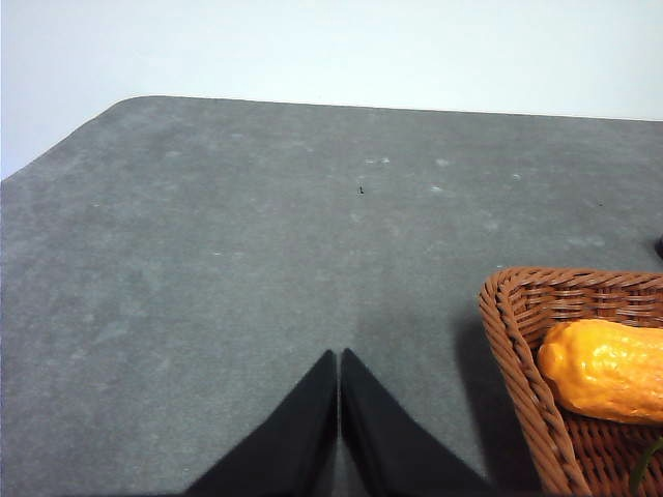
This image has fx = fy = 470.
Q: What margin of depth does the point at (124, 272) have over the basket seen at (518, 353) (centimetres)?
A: 12.6
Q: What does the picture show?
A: A brown wicker basket holding a shiny yellow-orange item sits at the right of a mostly empty grey surface, with black gripper fingers at the bottom.
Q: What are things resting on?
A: They are on a mottled dark grey flat surface.
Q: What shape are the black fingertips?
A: Pointed, tapering
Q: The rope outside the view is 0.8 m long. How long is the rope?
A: 0.8 m
